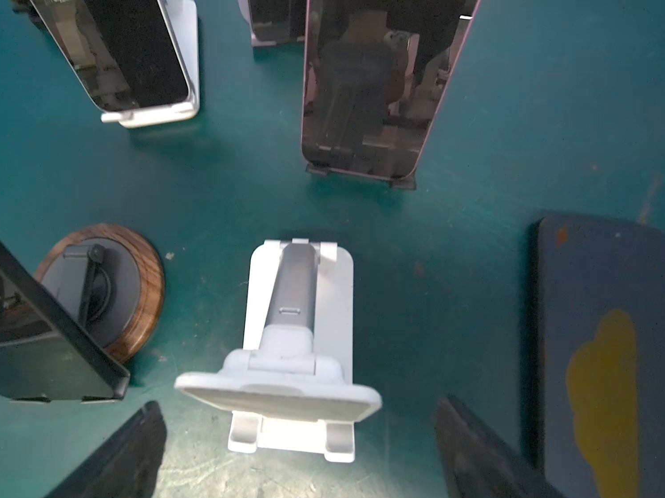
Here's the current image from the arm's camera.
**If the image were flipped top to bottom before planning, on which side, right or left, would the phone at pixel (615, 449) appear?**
right

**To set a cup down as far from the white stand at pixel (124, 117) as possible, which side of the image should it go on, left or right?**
right

